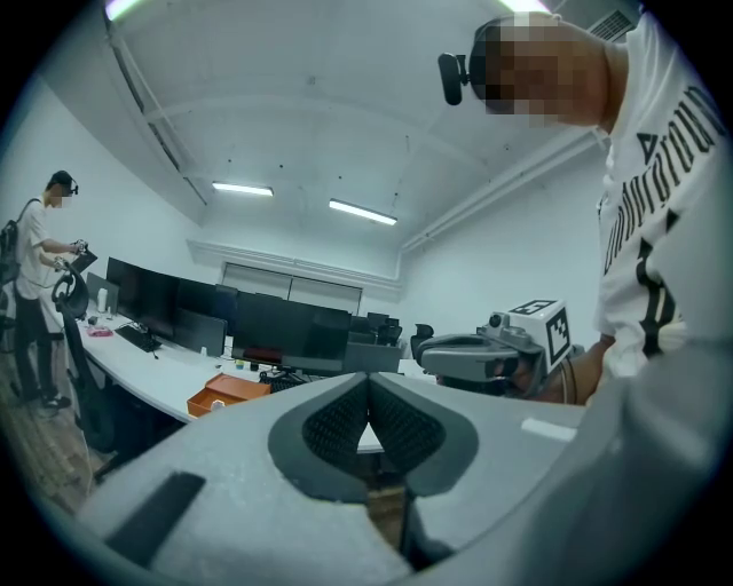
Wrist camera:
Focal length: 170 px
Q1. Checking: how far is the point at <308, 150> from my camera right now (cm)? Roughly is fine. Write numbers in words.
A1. Two hundred eighteen centimetres

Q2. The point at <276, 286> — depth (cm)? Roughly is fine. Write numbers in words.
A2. Three hundred eighty-eight centimetres

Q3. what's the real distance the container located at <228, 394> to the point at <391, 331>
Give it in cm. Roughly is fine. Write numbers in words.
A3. Three hundred eighteen centimetres

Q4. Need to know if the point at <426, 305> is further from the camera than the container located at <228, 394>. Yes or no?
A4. Yes

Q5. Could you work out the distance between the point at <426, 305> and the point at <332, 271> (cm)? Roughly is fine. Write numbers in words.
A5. Two hundred eight centimetres

